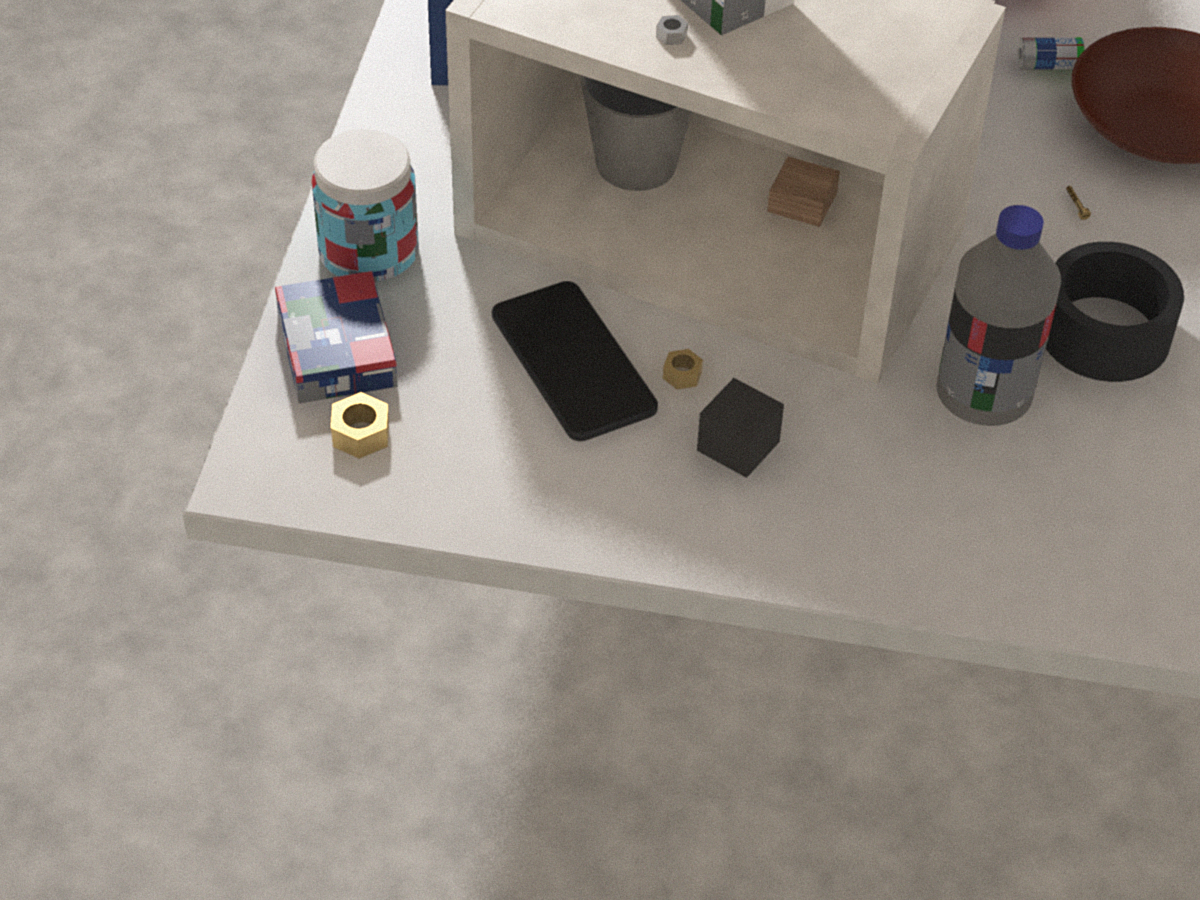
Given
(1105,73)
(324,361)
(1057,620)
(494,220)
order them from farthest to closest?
(1105,73) > (494,220) > (324,361) > (1057,620)

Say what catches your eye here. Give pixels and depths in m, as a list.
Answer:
- box (336, 337): 1.656 m

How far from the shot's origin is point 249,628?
2.51 m

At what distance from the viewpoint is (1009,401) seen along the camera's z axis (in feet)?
5.36

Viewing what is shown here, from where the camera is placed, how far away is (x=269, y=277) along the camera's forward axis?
286.5 cm

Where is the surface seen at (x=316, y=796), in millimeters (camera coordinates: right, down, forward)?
(-290, 354, 2371)

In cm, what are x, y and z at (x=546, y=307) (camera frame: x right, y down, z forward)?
(-3.9, -10.5, 170.8)

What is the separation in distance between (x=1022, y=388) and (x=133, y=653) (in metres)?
1.20

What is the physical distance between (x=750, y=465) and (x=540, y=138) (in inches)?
14.31

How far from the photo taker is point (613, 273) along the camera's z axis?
172.1 cm

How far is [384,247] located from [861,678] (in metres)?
0.98

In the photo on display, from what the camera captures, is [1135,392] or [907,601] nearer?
[907,601]

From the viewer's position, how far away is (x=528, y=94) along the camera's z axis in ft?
5.78

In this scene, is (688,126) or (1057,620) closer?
(1057,620)

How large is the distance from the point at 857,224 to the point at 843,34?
0.649 feet

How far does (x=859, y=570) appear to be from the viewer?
156.2cm

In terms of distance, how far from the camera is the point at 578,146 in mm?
1812

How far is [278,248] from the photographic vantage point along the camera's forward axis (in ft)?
9.51
